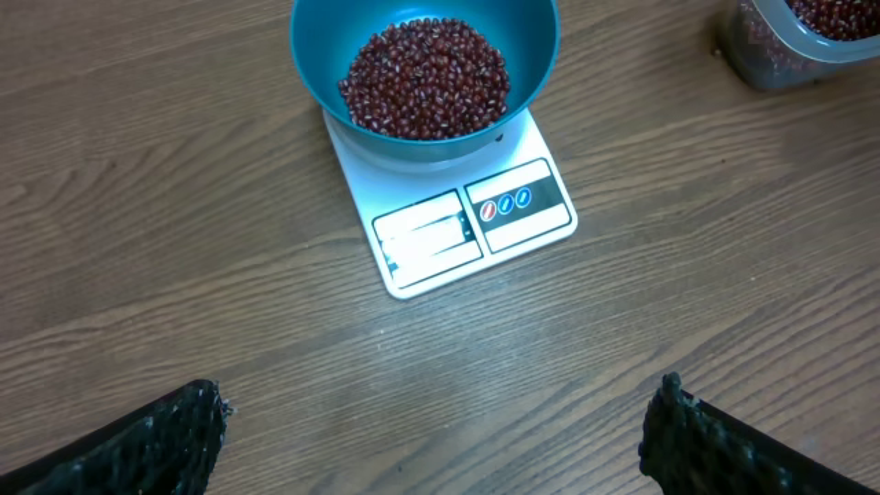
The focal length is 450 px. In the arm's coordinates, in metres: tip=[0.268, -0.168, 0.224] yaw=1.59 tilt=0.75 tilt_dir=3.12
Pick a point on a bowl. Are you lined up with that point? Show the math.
Bowl: at (334, 25)
Spot straight below the gripper: (428, 389)
Error right in the image ≈ -0.069 m
Error up in the image ≈ 0.243 m
Image right, in the arm's axes = (cos(yaw), sin(yaw)) = (cos(1.59), sin(1.59)) = (-0.019, 1.000)
Image up, in the arm's axes = (-sin(yaw), cos(yaw)) = (-1.000, -0.019)
Move = error right · image right + error up · image up = -0.069 · (-0.019, 1.000) + 0.243 · (-1.000, -0.019) = (-0.242, -0.074) m
New position = tip + move = (0.268, -0.168) + (-0.242, -0.074) = (0.026, -0.242) m
Length of the move = √((-0.242)² + (-0.074)²) = 0.253 m
Lined up (within 0.02 m)? 0.253 ≥ 0.02, so no
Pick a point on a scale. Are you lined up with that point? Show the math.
Scale: at (457, 215)
Spot straight below the gripper: (428, 389)
Error right in the image ≈ 0.019 m
Error up in the image ≈ 0.124 m
Image right, in the arm's axes = (cos(yaw), sin(yaw)) = (cos(1.59), sin(1.59)) = (-0.019, 1.000)
Image up, in the arm's axes = (-sin(yaw), cos(yaw)) = (-1.000, -0.019)
Move = error right · image right + error up · image up = 0.019 · (-0.019, 1.000) + 0.124 · (-1.000, -0.019) = (-0.124, 0.017) m
New position = tip + move = (0.268, -0.168) + (-0.124, 0.017) = (0.144, -0.151) m
Length of the move = √((-0.124)² + 0.017²) = 0.125 m
Lined up (within 0.02 m)? 0.125 ≥ 0.02, so no
